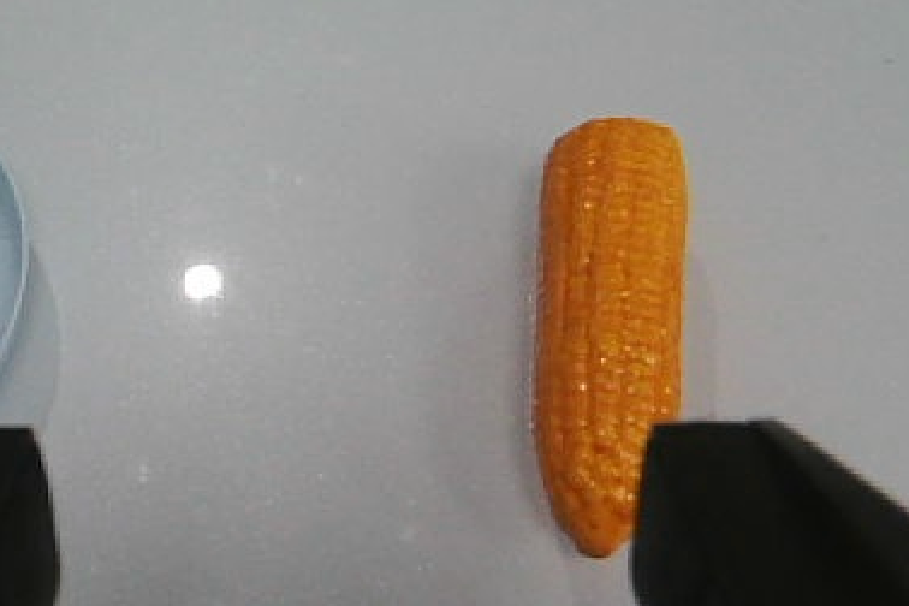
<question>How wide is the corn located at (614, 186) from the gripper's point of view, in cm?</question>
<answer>Somewhere near 3.8 cm.</answer>
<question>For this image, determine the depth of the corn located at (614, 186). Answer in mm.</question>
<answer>About 350 mm from the camera.</answer>
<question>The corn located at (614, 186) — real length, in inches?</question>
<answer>5.1 in.</answer>
